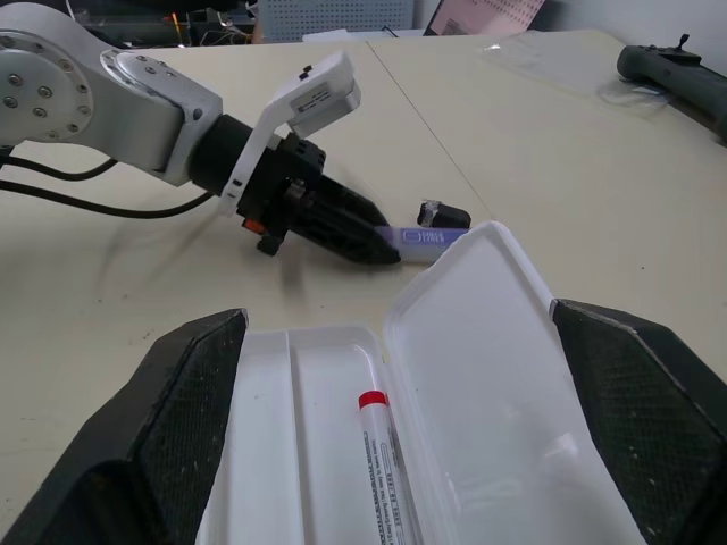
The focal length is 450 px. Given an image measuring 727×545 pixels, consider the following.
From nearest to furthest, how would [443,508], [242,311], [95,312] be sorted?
[242,311], [443,508], [95,312]

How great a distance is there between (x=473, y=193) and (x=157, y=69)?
0.825 feet

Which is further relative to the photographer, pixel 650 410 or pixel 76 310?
pixel 76 310

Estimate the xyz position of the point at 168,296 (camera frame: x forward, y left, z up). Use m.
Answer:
(0.277, 0.117, -0.015)

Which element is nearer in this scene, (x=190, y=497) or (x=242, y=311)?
(x=190, y=497)

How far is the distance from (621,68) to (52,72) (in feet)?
2.051

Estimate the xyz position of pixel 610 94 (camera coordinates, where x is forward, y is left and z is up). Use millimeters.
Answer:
(546, -311, 219)

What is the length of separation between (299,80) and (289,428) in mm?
179

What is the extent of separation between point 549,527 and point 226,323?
0.395ft

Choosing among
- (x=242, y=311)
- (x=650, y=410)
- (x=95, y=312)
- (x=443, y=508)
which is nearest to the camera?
(x=650, y=410)

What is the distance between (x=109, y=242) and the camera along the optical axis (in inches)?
12.07

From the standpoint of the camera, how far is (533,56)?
627 mm

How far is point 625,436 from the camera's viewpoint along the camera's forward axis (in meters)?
0.074

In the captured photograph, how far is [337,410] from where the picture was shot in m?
0.225

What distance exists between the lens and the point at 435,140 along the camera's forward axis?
1.456 ft

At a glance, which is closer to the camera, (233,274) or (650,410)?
(650,410)

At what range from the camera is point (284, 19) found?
1.160 metres

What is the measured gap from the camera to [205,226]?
12.77 inches

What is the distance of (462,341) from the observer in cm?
19.7

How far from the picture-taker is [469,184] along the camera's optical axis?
0.388 meters

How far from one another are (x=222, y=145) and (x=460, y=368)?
0.585 feet

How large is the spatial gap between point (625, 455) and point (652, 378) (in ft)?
0.052

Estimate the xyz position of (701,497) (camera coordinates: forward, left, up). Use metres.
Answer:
(0.060, -0.046, -0.031)
